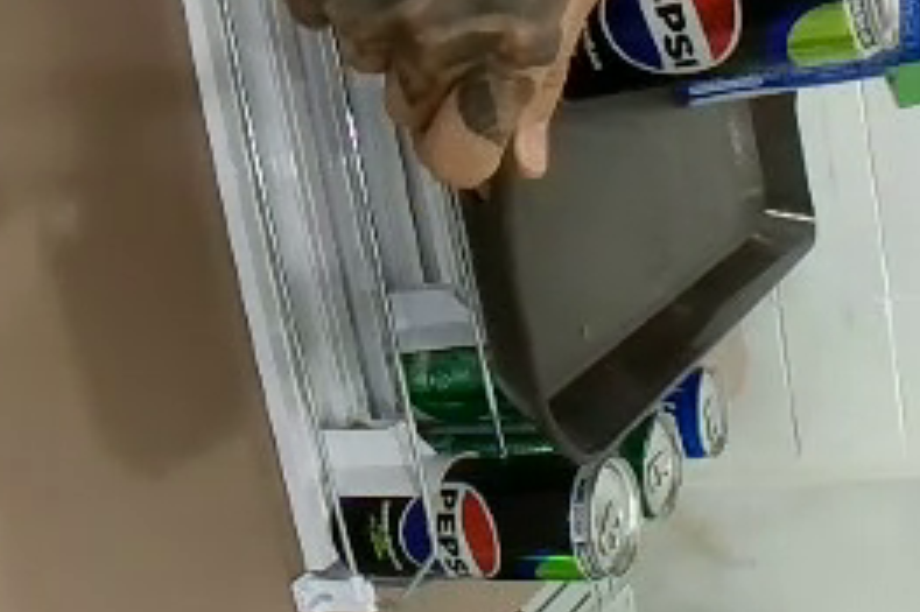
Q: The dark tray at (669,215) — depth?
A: 62.3 centimetres
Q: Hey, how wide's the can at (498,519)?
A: 5.2 centimetres
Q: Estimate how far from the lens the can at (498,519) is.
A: 53.3 centimetres
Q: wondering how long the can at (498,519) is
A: 13.6 centimetres
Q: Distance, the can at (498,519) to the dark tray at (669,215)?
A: 18.2 centimetres
